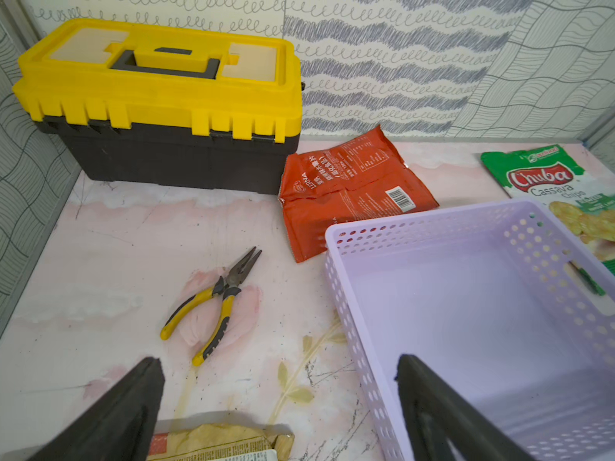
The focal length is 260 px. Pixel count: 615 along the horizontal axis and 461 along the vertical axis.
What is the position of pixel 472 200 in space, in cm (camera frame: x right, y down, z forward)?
(31.0, -5.4, 52.8)

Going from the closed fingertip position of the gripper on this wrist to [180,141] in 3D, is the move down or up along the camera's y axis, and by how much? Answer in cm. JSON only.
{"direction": "up", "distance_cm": 16.0}

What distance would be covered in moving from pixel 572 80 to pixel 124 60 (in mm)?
855

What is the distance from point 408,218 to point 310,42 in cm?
32.8

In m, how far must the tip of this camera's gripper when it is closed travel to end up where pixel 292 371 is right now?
0.237

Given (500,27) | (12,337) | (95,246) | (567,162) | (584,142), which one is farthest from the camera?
(584,142)

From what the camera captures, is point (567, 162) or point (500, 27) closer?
point (500, 27)

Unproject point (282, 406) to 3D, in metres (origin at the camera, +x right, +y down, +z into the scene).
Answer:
(-0.029, 0.181, 0.287)

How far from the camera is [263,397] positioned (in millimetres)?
288

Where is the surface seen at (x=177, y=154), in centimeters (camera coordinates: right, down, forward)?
(-19.5, -10.6, 36.3)

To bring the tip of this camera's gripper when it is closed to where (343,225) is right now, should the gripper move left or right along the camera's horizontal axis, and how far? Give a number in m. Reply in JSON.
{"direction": "right", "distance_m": 0.053}

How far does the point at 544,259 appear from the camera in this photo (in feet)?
1.360

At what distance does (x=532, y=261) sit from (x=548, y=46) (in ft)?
1.327

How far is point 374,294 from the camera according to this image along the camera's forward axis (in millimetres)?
375

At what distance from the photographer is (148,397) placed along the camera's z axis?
8.2 centimetres

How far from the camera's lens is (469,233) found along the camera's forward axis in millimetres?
448

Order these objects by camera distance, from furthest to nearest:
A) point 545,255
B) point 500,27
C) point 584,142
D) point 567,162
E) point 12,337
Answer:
point 584,142, point 567,162, point 500,27, point 545,255, point 12,337

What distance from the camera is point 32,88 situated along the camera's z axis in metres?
0.269

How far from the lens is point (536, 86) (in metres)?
0.601

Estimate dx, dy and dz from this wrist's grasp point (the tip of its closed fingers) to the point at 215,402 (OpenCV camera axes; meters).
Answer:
(-0.092, 0.128, 0.181)

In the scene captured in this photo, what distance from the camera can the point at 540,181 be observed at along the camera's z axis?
1.901 feet

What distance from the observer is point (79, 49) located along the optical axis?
0.977 feet

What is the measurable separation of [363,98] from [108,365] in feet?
1.941

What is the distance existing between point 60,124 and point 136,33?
16.0cm

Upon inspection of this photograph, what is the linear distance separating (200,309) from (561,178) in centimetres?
73.5

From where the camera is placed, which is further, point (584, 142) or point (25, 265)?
point (584, 142)

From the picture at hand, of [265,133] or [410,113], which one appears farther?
[410,113]
